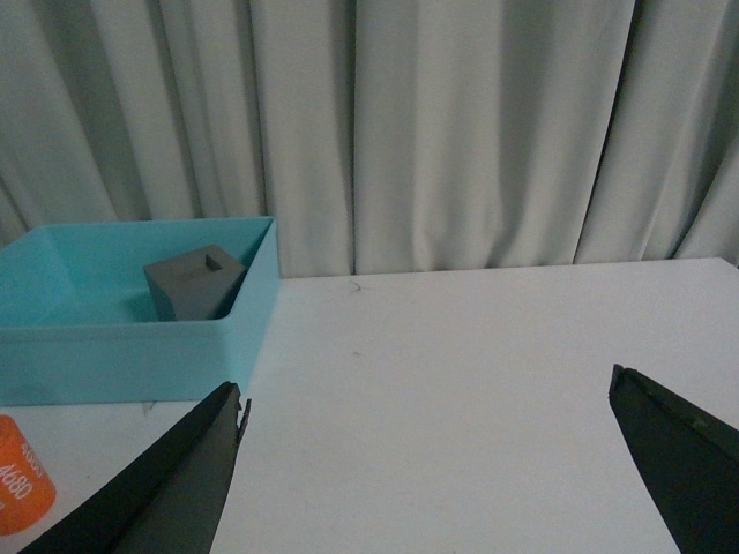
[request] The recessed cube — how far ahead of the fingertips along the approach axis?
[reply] About 347 millimeters.
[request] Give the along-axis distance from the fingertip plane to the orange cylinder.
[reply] About 140 millimeters.
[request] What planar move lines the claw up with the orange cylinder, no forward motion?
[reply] Left 263 millimeters / down 232 millimeters.
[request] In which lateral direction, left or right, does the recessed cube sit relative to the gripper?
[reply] Left.
